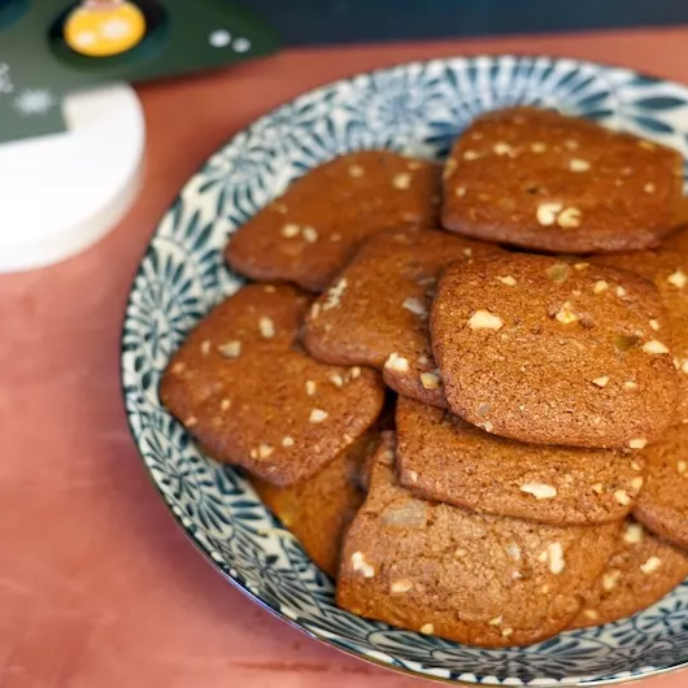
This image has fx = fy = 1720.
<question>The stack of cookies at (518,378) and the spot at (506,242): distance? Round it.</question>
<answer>5 cm</answer>
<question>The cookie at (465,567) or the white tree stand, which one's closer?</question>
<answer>The cookie</answer>
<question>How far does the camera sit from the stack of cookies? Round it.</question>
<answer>44 cm</answer>
